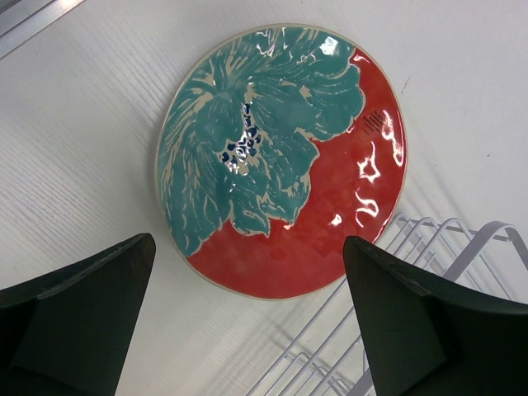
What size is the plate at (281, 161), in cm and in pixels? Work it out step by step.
Actual size ≈ 20.8 cm
Opposite edges: (237, 291), (324, 29)
Size in pixels = sqrt((324 - 237)^2 + (291 - 29)^2) = 276 px
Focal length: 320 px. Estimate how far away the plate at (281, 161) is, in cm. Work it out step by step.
Depth = focal length * actual size / size in pixels = 320 * 20.8 / 276 = 24.1 cm
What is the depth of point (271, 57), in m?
0.230
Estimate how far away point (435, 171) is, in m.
0.335
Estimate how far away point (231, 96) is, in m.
0.231
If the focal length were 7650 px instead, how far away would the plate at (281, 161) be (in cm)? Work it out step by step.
Depth = focal length * actual size / size in pixels = 7650 * 20.8 / 276 = 576.5 cm
